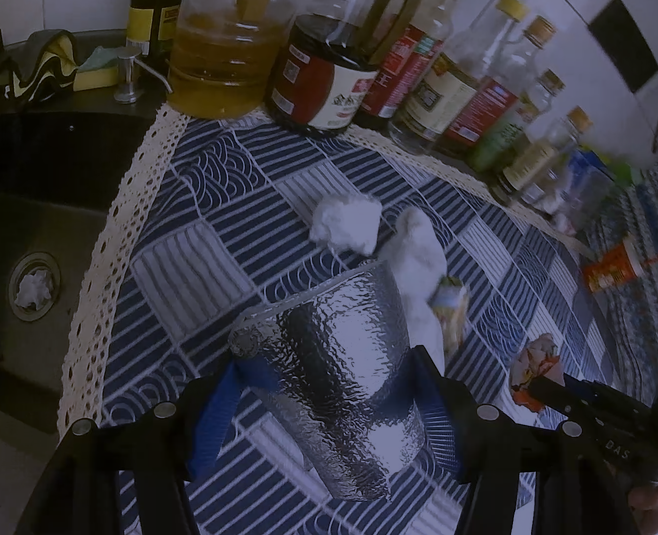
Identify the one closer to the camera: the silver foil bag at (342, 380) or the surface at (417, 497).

The silver foil bag at (342, 380).

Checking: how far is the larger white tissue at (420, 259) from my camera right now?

~0.24 m.

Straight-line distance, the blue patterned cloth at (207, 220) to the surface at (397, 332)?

~0.19 m.

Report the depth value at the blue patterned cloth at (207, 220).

~0.23 m.

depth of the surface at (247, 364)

~0.09 m.

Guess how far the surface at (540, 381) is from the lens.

~0.18 m.

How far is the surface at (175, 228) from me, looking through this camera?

~0.22 m.

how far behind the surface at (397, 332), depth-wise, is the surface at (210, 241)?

~0.12 m.

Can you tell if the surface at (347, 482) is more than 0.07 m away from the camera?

Yes.

